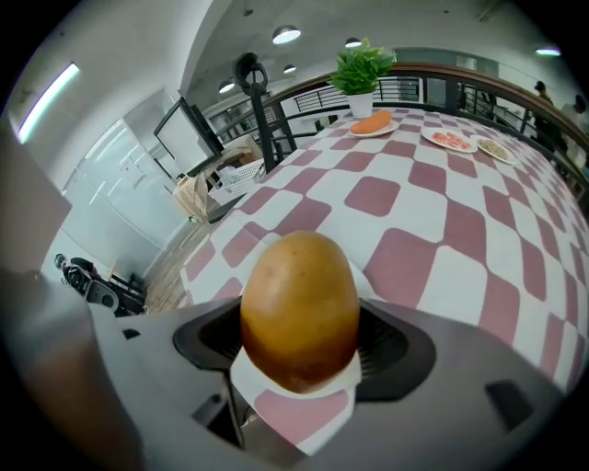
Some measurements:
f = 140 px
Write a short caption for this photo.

Gripper holding a brown, potato-like object

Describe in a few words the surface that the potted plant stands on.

A table with a checkered cloth

Which of these two is further from the camera: point [407, 181], the brown potato near [299, 303]?

Probably point [407, 181].

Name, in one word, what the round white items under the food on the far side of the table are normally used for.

Serving

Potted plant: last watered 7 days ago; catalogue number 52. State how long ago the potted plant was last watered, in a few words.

7 days ago

